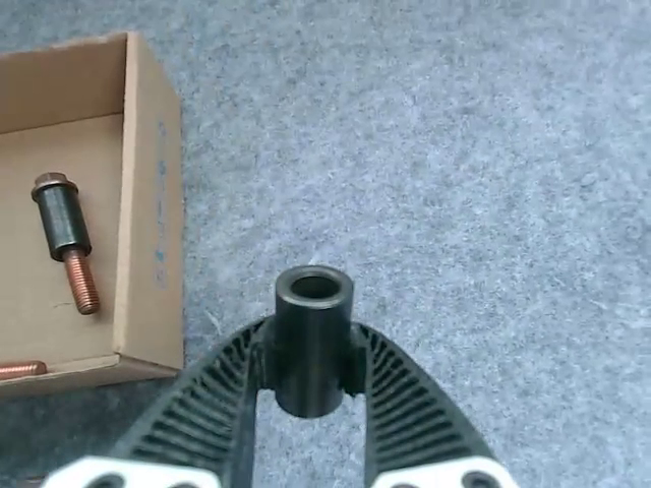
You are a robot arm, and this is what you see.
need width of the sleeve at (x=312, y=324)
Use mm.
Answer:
21 mm
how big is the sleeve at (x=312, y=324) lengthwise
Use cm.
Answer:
3.9 cm
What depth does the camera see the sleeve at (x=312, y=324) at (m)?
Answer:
0.106 m
